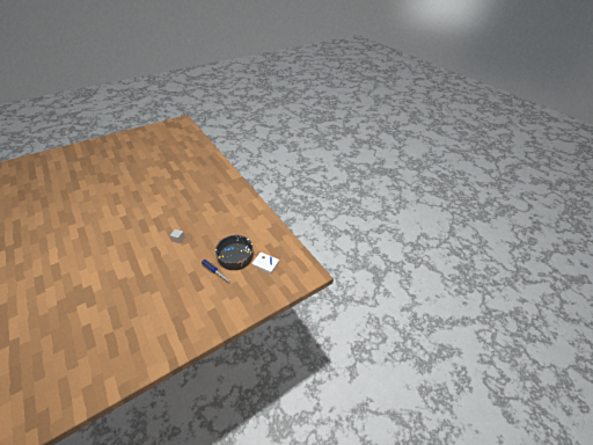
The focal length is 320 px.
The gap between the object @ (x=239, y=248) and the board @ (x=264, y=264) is 1 cm.
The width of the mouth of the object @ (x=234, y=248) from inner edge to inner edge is 11 cm.
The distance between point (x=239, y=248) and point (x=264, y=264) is 12 cm.
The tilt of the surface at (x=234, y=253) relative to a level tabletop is 0°.
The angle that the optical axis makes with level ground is 45°.
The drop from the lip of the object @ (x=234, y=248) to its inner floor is 4 cm.
